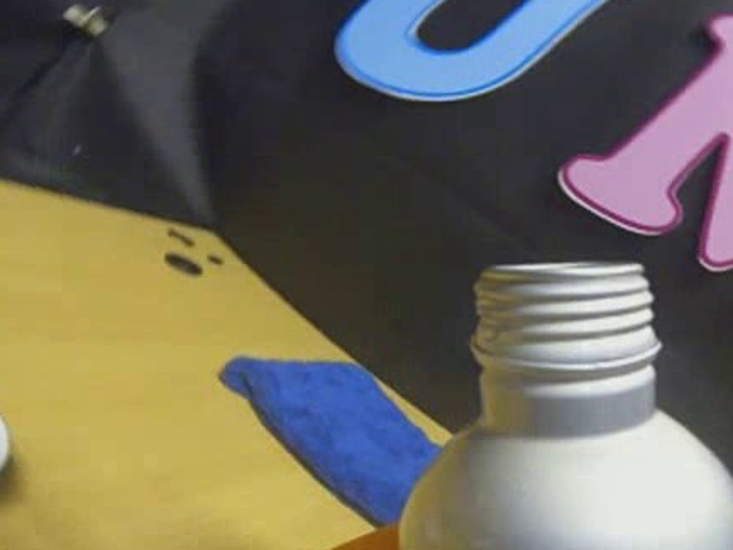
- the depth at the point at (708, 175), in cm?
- 43 centimetres
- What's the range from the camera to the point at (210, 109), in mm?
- 773 millimetres
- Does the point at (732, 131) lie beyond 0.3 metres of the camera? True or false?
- true
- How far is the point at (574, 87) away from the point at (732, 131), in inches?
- 7 inches
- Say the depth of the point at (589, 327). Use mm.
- 82 millimetres
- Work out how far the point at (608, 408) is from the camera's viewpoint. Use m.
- 0.08 metres
